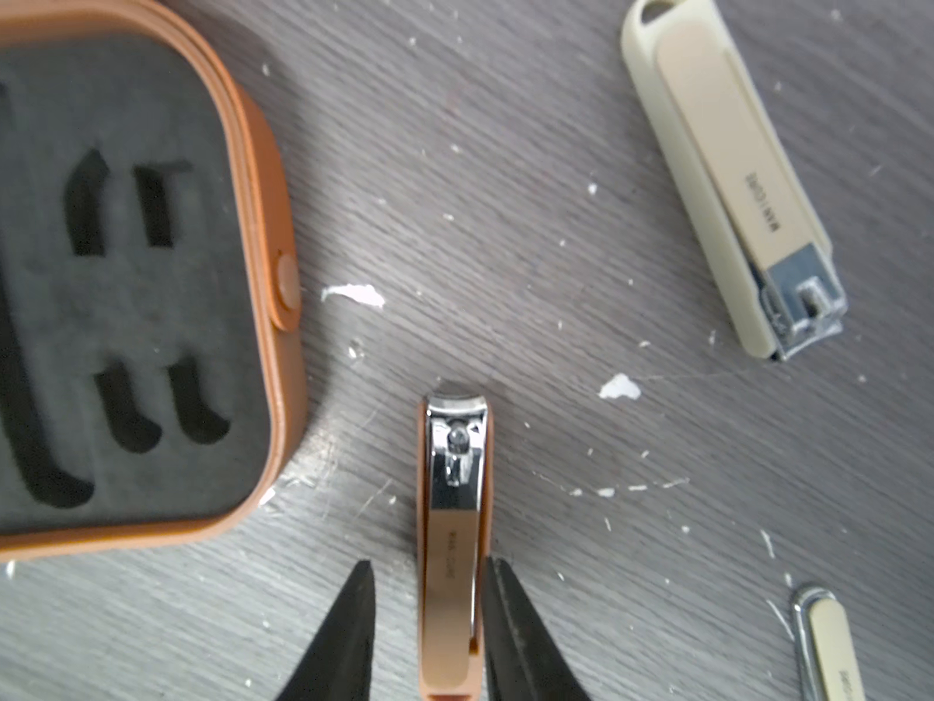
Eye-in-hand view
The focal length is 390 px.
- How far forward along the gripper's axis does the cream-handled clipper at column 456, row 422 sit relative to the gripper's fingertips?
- 1.5 cm from the fingertips.
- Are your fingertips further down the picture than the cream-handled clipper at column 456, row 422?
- Yes.
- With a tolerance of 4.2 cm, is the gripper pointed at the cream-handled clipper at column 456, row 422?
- yes
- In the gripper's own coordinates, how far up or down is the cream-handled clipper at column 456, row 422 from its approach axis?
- It's 3.1 cm up in the gripper's frame.
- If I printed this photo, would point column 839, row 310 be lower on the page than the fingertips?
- No.
